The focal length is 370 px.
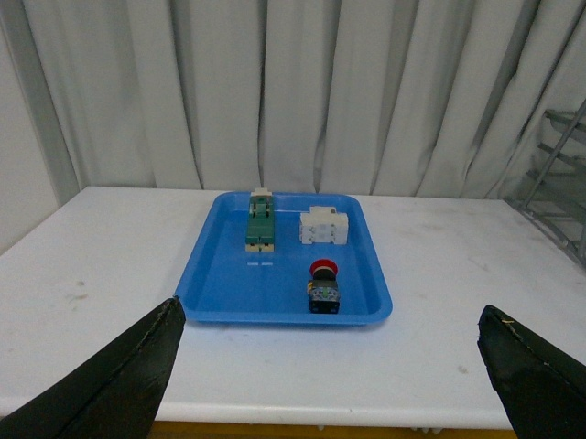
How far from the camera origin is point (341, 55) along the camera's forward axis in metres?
0.582

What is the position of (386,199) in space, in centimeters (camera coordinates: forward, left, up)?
(74.7, -19.2, 5.2)

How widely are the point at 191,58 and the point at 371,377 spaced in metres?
0.543

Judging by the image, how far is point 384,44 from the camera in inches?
22.78

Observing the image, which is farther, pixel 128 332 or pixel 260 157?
pixel 260 157

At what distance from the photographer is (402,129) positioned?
2.182 feet

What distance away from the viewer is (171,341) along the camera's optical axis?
0.093 metres

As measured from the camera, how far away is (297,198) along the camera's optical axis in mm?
671

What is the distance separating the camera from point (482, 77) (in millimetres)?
600

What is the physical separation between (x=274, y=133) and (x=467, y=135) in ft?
1.151

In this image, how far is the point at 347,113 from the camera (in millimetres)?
640

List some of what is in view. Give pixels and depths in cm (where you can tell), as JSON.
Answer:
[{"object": "button", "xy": [322, 284], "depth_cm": 45.5}, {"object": "blue tray", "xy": [275, 315]}, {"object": "white block", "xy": [323, 224], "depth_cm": 57.2}, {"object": "curtain", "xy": [302, 91], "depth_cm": 62.3}, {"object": "green switch block", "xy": [260, 220], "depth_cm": 58.5}]

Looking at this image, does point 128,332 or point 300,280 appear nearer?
point 128,332

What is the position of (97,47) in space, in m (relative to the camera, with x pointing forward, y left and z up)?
(0.590, 0.318, 0.291)

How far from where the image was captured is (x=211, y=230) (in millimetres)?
568

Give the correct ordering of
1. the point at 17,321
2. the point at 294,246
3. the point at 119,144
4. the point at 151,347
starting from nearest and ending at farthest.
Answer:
the point at 151,347 → the point at 17,321 → the point at 294,246 → the point at 119,144

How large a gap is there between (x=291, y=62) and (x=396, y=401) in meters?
0.511

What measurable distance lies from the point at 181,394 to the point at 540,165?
724 mm
